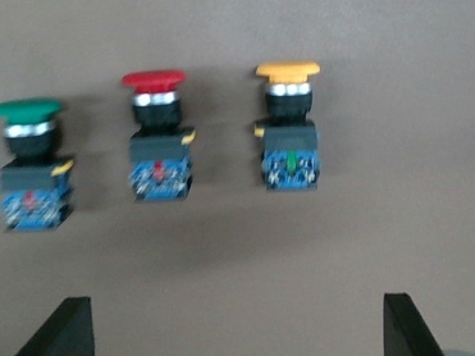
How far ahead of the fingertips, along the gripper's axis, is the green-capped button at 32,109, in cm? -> 14.0 centimeters
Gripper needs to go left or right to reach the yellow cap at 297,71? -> right
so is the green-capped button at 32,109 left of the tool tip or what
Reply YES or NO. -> YES
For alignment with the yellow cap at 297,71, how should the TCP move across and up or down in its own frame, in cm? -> 2.9 centimeters right, then 7.5 centimeters up
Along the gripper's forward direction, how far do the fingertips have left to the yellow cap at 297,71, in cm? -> 14.6 centimeters
